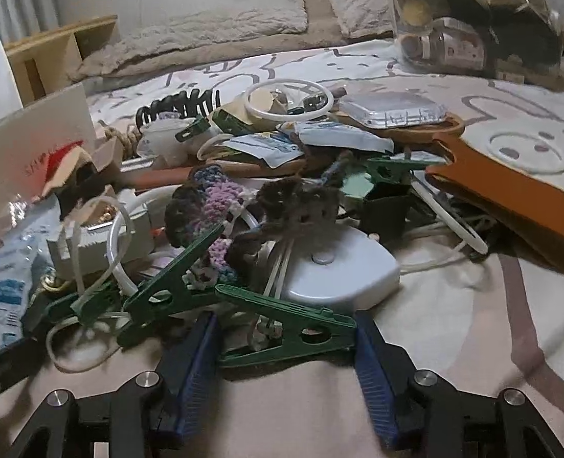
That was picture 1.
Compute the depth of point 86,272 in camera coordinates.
13.7 centimetres.
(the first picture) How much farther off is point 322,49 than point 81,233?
52.1 centimetres.
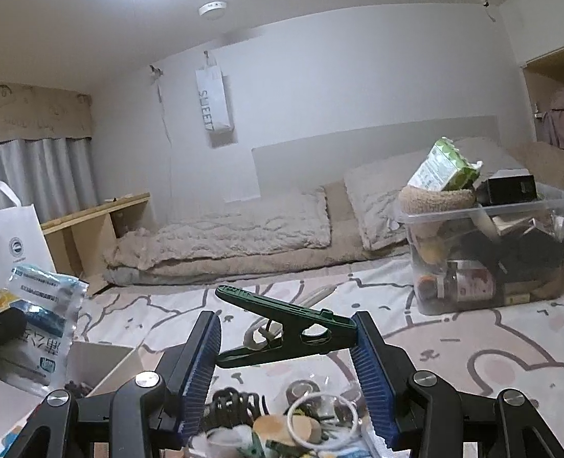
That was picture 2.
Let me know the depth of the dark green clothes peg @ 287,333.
11.1 centimetres.
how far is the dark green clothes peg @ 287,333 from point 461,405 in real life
6.6 centimetres.
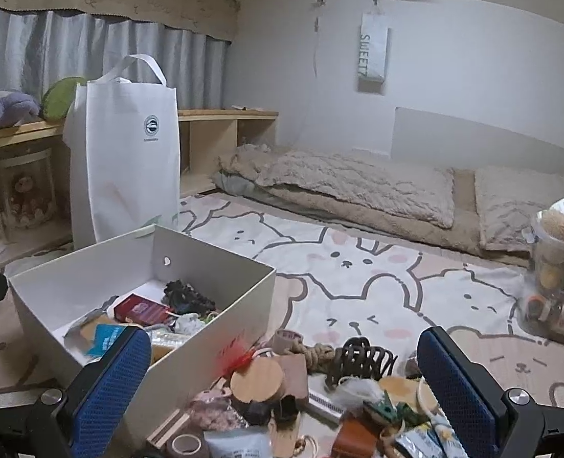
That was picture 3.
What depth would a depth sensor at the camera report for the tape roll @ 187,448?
24.5 centimetres.
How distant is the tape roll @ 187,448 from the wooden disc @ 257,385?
11.8 centimetres.
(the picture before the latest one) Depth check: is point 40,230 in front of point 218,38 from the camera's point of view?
Yes.
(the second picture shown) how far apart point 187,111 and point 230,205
51.5 centimetres.
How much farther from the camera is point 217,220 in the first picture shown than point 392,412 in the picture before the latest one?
8.7 centimetres.
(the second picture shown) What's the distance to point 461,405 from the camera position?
6.3 centimetres.
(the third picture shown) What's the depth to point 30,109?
46.5 centimetres.
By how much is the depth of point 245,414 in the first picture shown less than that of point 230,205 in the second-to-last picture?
121.0 centimetres.
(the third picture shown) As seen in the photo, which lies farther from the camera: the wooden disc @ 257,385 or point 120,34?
Point 120,34.
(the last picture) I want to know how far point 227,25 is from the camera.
136.6 centimetres.
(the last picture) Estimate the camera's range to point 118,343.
9.0 centimetres.
